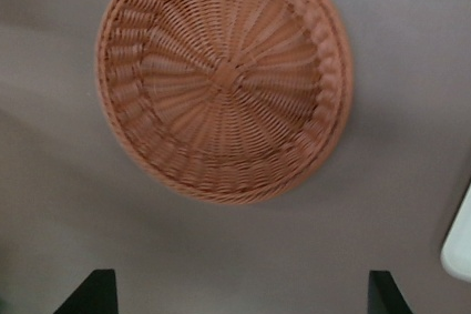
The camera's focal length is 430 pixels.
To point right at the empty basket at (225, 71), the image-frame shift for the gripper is up.
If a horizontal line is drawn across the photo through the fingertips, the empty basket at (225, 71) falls above it.
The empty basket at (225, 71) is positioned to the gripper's left.
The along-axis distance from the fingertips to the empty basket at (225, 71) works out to 367 mm.
